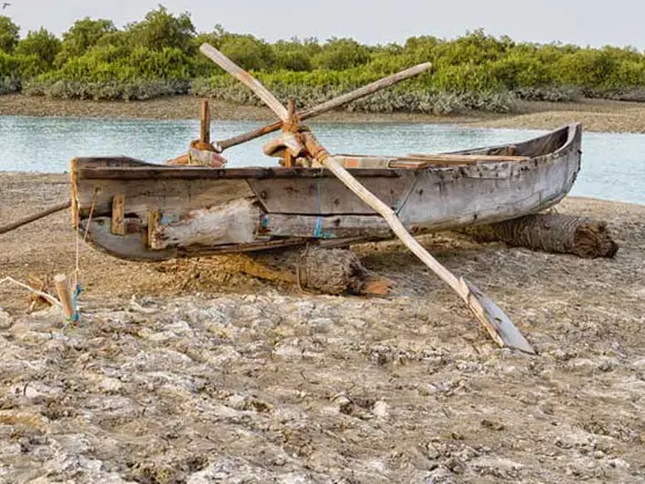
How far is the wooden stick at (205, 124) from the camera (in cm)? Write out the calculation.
Edge pixels: (205, 98), (205, 143)
Real size ≈ 37.2 cm
Size in pixels = 143 − 98 = 45 px
Focal length ≈ 910 px
Depth = focal length × real size ÷ size in pixels = 910 × 37.2 ÷ 45 = 752.3 cm
